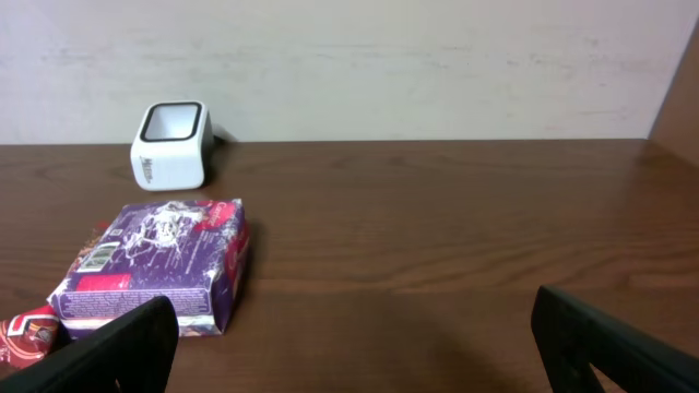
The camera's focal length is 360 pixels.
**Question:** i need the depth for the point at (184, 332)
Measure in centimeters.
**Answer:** The camera is 26.9 centimeters from the point at (184, 332).

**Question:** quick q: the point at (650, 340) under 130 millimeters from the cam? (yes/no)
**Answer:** Yes

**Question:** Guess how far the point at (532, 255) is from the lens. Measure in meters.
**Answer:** Its depth is about 0.357 meters.

